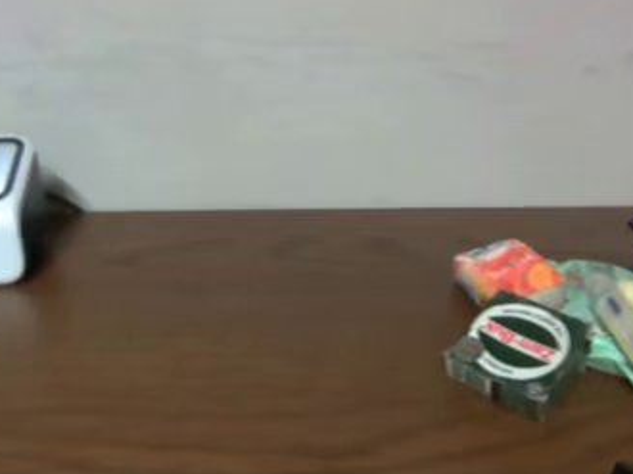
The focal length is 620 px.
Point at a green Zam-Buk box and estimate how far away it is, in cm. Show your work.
Position in the image: (518, 355)
Edges: (471, 327), (574, 378)
Size in the image = √((574 - 471)² + (378 - 327)²) = 115 px
Real size ≈ 6.4 cm
Depth = focal length · real size / size in the image = 620 · 6.4 / 115 = 34.5 cm
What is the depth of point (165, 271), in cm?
51.3
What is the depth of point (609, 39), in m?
0.55
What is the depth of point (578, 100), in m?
0.57
